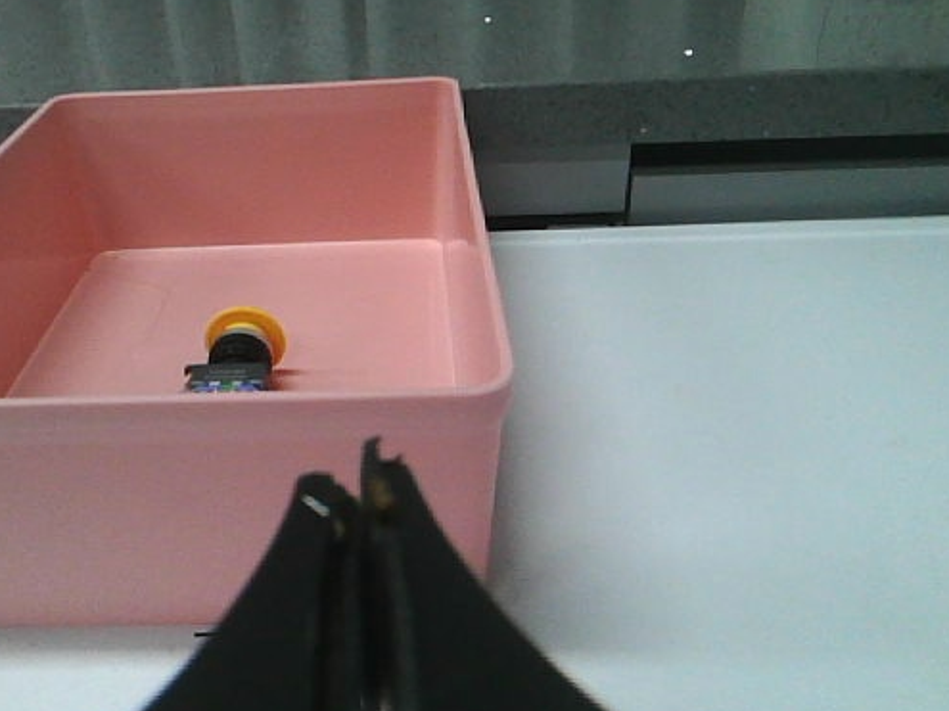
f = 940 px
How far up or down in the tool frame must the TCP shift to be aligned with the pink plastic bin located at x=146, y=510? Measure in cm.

10.4 centimetres down

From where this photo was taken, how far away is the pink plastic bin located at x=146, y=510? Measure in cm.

30.4 centimetres

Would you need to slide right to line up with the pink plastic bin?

no

